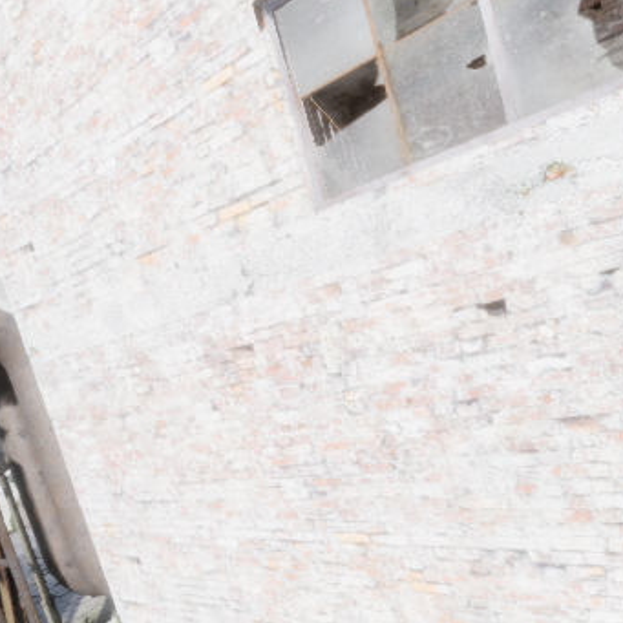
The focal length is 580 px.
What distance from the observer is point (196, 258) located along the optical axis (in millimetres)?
4682

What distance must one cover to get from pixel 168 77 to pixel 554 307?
124 inches

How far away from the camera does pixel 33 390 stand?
7059 mm

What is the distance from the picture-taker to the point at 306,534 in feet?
15.2

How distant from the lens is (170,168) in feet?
15.2

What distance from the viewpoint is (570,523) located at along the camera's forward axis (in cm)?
354

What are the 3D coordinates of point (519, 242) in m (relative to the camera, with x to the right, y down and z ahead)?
(1.13, -0.36, 3.43)

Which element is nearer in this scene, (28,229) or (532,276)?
(532,276)

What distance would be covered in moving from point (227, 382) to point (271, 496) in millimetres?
1020

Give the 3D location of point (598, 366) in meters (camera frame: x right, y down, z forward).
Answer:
(1.54, 0.32, 3.33)

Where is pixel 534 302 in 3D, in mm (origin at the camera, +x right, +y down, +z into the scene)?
(1226, -26, 3442)

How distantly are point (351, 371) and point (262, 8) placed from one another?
8.21 ft

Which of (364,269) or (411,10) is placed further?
(411,10)

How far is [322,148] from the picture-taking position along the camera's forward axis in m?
7.12

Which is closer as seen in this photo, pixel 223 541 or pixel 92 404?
pixel 223 541

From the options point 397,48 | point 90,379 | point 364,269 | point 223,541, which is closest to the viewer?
point 364,269

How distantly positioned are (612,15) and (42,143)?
979cm

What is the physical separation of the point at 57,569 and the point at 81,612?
2599 mm

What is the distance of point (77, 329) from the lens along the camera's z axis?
18.6ft

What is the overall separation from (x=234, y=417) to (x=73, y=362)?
83.6 inches

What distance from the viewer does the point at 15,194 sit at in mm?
5771

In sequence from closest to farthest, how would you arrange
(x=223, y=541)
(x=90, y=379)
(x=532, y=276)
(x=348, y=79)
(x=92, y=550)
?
1. (x=532, y=276)
2. (x=223, y=541)
3. (x=90, y=379)
4. (x=92, y=550)
5. (x=348, y=79)

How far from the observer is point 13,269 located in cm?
605
